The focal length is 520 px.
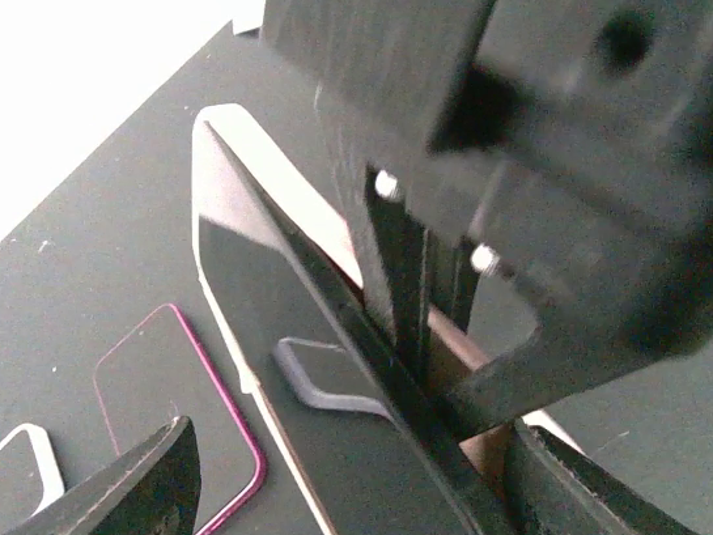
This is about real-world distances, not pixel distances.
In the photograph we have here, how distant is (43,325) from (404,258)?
0.401 m

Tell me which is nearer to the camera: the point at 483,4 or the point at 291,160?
the point at 483,4

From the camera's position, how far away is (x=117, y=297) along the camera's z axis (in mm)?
379

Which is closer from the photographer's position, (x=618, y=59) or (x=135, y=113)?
(x=618, y=59)

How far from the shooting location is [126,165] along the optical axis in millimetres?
485

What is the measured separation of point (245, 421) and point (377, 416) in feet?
0.620

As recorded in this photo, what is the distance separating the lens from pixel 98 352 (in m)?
0.354

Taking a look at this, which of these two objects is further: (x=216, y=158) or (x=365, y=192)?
(x=216, y=158)

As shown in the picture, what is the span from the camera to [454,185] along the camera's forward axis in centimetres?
6.5

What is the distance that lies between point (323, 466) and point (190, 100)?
0.457 metres

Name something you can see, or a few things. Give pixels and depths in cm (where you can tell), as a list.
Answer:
- black phone (321, 468): 13.3 cm
- pale case (272, 155)

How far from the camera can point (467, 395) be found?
8.8 centimetres

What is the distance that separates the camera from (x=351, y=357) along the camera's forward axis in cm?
10.5

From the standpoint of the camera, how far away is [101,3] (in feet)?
1.609

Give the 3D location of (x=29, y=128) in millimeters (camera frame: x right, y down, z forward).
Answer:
(-319, -135, 493)

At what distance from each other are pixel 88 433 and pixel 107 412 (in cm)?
2.2

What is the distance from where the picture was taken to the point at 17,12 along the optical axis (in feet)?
1.485

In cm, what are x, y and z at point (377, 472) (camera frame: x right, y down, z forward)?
(0.4, 4.4, 10.9)
